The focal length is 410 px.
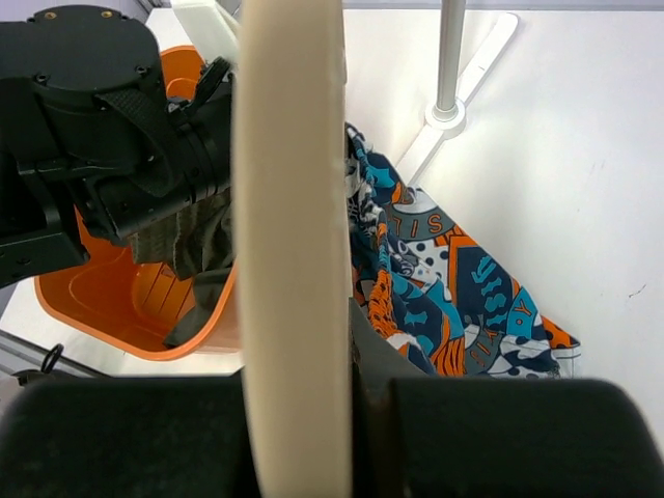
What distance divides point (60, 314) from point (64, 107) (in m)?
0.373

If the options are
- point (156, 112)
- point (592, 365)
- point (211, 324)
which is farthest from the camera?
point (592, 365)

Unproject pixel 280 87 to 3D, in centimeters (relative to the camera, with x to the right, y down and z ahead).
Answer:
(-0.7, -2.1, 5.1)

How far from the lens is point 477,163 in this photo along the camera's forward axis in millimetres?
557

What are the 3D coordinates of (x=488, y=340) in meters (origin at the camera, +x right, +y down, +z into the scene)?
(0.174, 0.100, 0.464)

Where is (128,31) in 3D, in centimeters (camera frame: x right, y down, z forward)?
(-9.5, -10.1, 18.3)

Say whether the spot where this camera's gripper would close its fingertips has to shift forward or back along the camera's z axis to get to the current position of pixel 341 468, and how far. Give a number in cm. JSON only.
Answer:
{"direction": "back", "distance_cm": 9.6}

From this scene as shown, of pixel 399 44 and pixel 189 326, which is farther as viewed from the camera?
pixel 399 44

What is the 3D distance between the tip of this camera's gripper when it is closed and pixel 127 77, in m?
0.131

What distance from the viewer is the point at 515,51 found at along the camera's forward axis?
596 mm

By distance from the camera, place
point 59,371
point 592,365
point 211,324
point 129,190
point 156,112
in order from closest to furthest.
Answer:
point 156,112
point 129,190
point 211,324
point 592,365
point 59,371

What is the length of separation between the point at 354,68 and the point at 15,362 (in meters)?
0.738

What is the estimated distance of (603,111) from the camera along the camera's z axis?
53.3cm

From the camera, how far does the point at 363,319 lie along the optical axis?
0.117m

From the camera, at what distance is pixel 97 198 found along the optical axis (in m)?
0.217

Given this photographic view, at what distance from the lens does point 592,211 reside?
499 mm

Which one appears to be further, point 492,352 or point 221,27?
point 492,352

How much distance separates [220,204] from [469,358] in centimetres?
34.8

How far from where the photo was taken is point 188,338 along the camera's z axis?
0.450 metres

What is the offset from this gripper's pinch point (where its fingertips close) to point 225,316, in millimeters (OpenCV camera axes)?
(-112, 46, 270)

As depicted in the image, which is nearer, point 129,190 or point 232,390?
point 232,390

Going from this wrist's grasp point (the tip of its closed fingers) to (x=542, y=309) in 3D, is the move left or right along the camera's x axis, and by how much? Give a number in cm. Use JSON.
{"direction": "right", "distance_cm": 24.7}

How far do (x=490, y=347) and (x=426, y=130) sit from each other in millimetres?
306

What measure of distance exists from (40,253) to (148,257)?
30.3cm

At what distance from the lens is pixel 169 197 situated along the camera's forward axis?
0.243 m

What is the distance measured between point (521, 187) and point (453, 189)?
86 mm

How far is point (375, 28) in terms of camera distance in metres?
0.681
